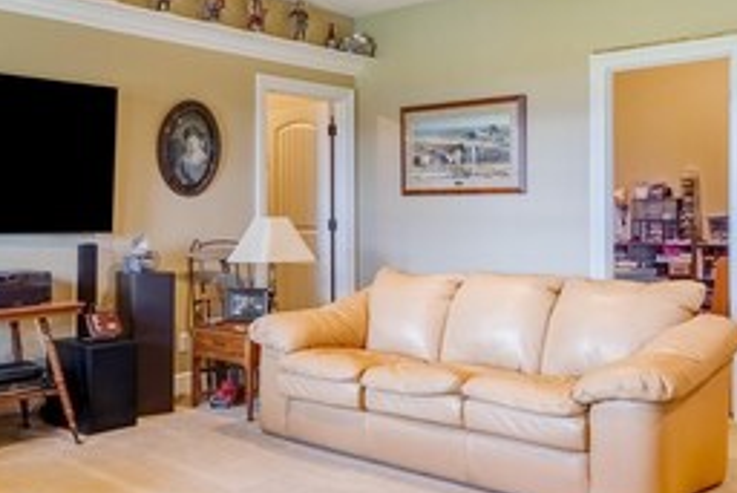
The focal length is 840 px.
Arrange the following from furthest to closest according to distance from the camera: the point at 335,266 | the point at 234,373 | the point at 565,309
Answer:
the point at 335,266
the point at 234,373
the point at 565,309

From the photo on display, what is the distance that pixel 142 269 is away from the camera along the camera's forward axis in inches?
200

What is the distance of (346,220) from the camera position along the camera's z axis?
6.62 m

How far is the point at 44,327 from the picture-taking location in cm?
448

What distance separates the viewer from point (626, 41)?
5.12 metres

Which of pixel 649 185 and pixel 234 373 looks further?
pixel 649 185

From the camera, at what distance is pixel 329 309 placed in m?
4.68

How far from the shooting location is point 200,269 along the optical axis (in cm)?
563

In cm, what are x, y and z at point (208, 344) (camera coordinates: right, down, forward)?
(-96, 59, 515)

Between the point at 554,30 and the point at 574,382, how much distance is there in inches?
110

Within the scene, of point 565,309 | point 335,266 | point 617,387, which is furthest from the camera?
point 335,266

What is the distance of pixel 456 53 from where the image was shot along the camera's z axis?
606cm

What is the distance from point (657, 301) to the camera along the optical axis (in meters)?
3.74

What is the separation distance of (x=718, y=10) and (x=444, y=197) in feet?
7.45

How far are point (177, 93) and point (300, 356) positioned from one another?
2144mm

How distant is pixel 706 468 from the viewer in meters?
3.49

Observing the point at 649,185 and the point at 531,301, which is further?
the point at 649,185

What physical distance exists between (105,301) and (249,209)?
4.06 ft

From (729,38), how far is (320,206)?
10.8 feet

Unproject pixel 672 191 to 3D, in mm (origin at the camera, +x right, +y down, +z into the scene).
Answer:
(3107, -564, 8424)

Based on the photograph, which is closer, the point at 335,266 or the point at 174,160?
the point at 174,160

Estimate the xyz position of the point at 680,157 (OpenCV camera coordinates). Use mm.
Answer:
(3253, -932, 8563)

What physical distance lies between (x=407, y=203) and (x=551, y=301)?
2.44 meters
